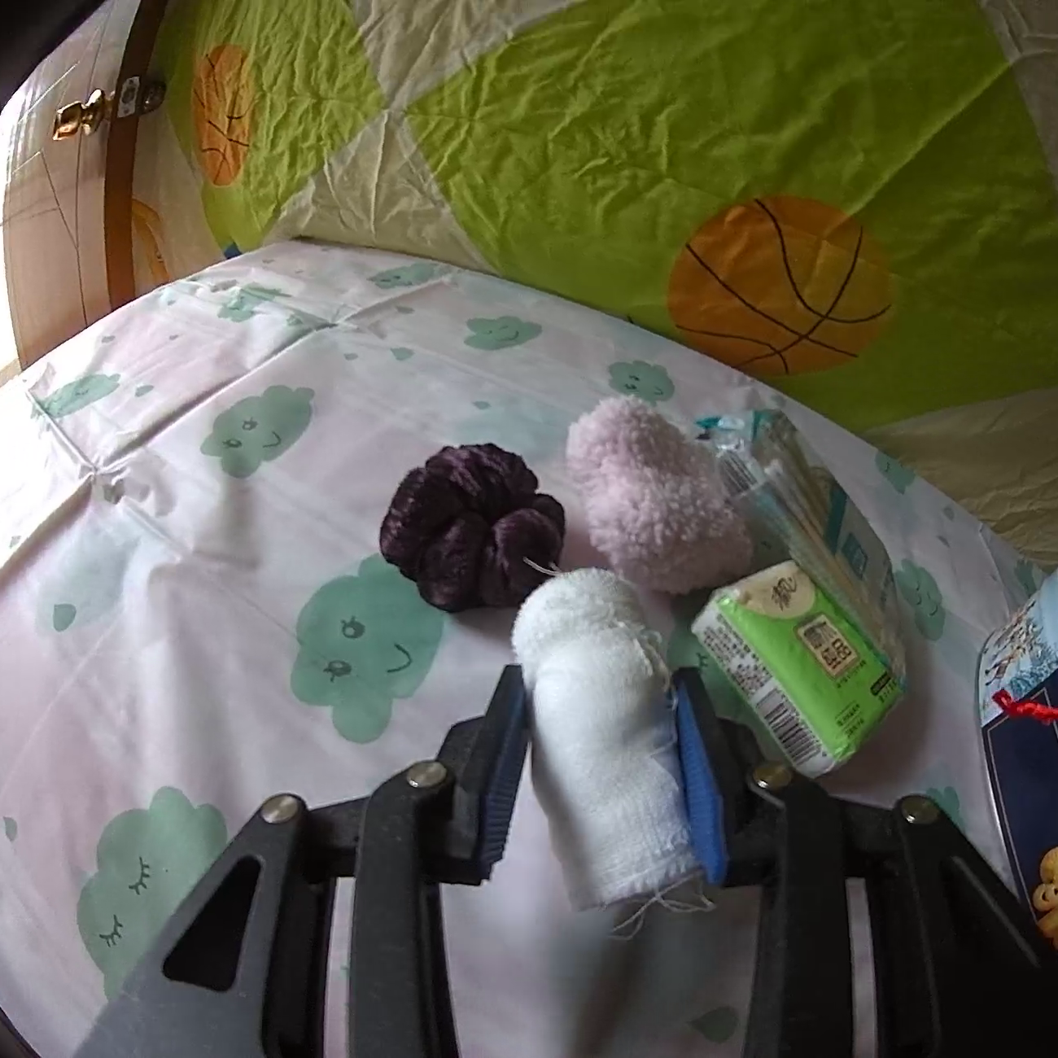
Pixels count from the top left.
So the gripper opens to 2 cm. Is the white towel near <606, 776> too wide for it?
yes
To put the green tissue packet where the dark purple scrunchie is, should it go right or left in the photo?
left
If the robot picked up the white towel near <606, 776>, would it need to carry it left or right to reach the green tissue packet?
right
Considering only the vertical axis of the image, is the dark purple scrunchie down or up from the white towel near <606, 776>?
up
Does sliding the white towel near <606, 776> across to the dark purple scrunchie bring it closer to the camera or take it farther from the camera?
farther
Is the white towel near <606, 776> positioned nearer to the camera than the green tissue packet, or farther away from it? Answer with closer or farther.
closer
